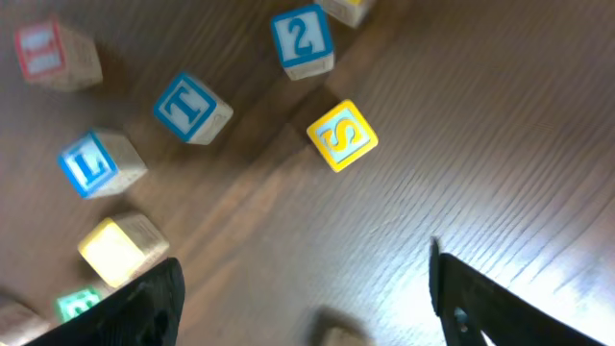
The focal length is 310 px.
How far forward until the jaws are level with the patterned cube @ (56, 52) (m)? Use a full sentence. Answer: Only counting the approach direction, the patterned cube @ (56, 52) is forward of the fingertip plane by 0.126 meters.
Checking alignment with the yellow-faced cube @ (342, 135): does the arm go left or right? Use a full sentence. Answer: In the photo, the yellow-faced cube @ (342, 135) is found to the right of the gripper.
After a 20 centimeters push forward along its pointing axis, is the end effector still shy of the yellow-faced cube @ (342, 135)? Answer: No.
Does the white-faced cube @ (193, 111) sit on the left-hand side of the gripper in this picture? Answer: Yes.
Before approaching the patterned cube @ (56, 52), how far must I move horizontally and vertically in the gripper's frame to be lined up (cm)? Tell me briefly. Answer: Move 15.0 centimeters to the left and 5.9 centimeters up.
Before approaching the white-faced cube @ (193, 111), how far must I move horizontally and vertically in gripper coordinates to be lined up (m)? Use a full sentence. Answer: The gripper should go 0.065 meters to the left and 0.028 meters up.
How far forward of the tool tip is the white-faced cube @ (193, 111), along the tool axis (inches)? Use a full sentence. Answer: Depth-wise, along the approach, the white-faced cube @ (193, 111) lies in front of the fingers by 4.2 inches.
